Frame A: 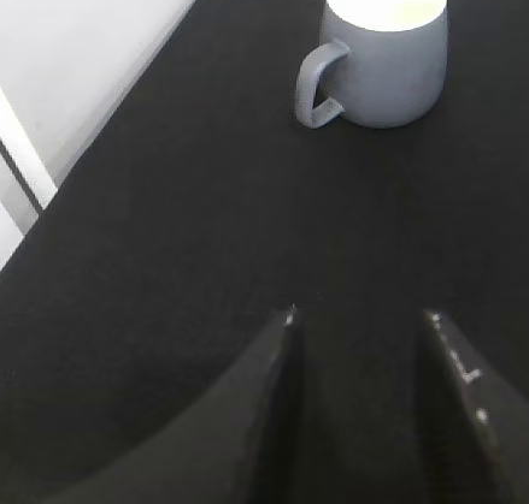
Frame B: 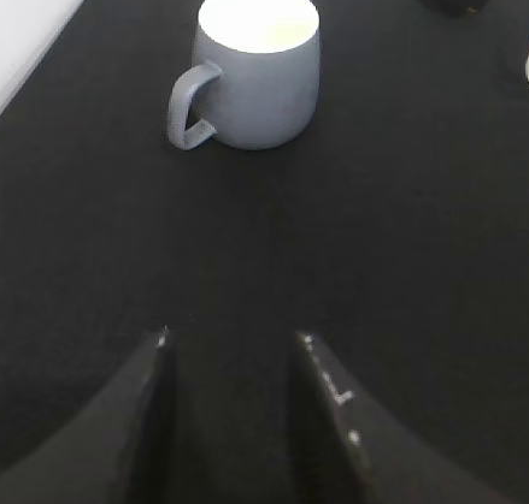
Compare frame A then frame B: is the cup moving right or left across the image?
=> left
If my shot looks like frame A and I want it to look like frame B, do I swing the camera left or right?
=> right
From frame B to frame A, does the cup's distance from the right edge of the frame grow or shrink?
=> shrink
